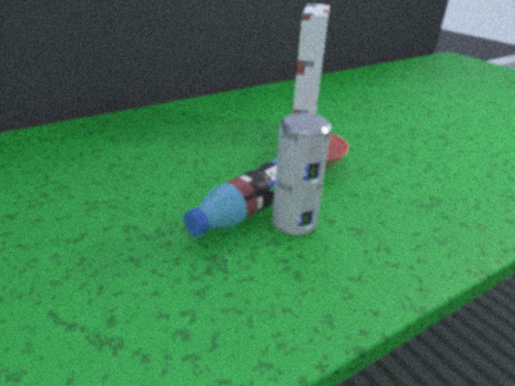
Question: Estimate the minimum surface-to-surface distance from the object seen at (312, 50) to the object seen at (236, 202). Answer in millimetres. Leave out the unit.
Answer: 129

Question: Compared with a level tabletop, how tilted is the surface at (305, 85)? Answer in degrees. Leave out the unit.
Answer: 90

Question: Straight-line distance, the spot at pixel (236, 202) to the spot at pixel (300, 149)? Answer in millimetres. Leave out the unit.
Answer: 98

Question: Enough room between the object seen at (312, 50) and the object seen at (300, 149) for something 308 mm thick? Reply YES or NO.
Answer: NO

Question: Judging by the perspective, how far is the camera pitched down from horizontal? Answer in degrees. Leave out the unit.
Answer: 33

